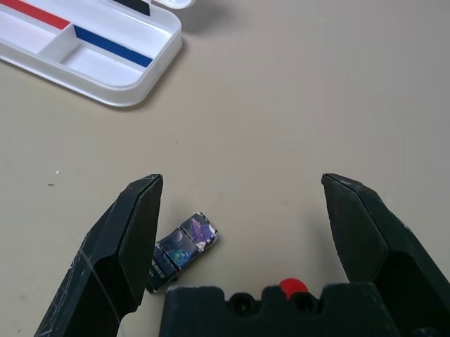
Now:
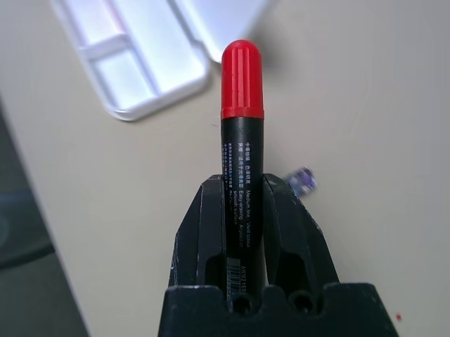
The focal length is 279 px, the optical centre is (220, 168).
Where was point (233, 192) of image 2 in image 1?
moved
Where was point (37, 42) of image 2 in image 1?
out of view
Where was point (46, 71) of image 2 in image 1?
out of view
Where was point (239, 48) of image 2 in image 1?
out of view
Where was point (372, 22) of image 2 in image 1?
[237, 31]
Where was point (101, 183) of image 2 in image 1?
out of view
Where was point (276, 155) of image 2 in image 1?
hidden
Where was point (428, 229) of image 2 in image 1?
hidden
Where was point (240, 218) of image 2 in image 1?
moved
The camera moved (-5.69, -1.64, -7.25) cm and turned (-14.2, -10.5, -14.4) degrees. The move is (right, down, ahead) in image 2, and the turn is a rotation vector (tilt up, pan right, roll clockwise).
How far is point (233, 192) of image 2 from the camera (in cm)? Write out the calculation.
In image 1: it moved, so can't triangulate
Estimated depth ≈ 11.8 cm
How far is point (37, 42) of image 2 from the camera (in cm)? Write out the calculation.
In image 1: out of view, so can't triangulate
Estimated depth ≈ 22.6 cm
